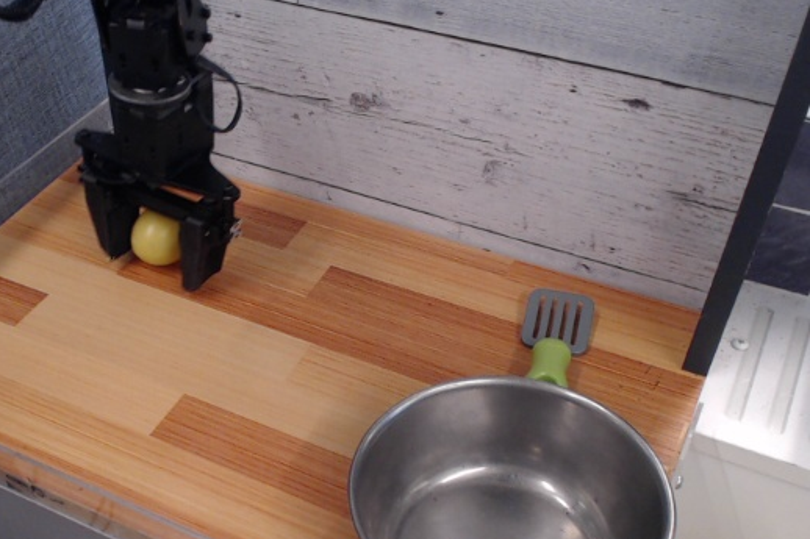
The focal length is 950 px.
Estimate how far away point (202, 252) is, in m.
0.492
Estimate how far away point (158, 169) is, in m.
0.476
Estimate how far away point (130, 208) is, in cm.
53.7
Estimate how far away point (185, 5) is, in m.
0.426
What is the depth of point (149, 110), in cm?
45.6
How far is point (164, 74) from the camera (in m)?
0.445
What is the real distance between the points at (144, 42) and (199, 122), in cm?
6.1
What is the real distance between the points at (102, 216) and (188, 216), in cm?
6.1
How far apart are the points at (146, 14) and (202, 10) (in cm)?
3.1
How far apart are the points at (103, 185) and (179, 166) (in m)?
0.047
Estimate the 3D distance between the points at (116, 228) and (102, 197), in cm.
2.7
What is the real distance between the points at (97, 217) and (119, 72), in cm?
9.5
